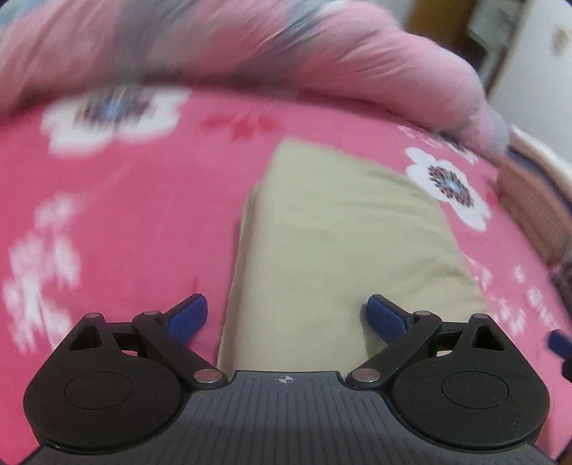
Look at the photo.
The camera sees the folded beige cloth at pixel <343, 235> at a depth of 162 mm.
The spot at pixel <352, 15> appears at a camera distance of 379 mm.
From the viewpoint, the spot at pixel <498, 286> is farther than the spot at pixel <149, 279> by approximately 116 mm.
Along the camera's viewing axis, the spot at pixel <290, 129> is 401 mm out.
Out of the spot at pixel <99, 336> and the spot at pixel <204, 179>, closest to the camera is the spot at pixel <99, 336>.
